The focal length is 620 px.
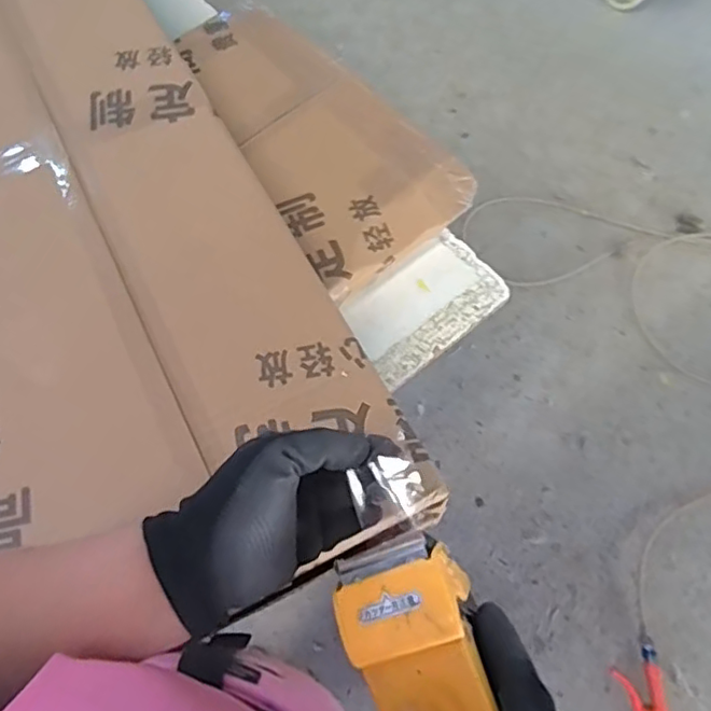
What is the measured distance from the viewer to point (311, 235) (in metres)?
0.69

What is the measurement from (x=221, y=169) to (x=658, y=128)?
1.66 meters

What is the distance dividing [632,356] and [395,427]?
3.696 feet

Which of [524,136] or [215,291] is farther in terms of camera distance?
[524,136]

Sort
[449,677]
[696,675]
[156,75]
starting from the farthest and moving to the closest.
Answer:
[696,675], [156,75], [449,677]

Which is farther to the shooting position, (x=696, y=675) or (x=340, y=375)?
(x=696, y=675)

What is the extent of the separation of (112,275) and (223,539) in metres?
0.34

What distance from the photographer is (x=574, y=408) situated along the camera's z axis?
1.48m

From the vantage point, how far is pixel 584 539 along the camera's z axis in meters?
1.38

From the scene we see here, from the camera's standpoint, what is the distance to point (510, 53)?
189.1 cm

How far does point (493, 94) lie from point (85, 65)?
1407 millimetres

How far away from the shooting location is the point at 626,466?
4.576 feet

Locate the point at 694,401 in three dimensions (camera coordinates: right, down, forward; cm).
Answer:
(73.5, 8.6, 152.8)

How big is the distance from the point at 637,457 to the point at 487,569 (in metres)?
0.41

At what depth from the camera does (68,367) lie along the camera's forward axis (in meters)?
0.54

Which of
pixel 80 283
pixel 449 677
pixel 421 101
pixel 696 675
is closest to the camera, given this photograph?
pixel 449 677

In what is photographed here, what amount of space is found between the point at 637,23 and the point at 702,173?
0.62 meters

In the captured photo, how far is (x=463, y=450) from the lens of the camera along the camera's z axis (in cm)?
140.6

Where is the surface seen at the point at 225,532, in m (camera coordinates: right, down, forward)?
(-0.070, 0.090, 0.329)

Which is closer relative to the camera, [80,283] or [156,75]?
[80,283]

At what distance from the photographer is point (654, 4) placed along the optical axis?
81.64 inches

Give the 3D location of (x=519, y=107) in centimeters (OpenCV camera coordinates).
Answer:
(46.6, -72.9, 180.7)

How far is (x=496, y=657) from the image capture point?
13.55 inches
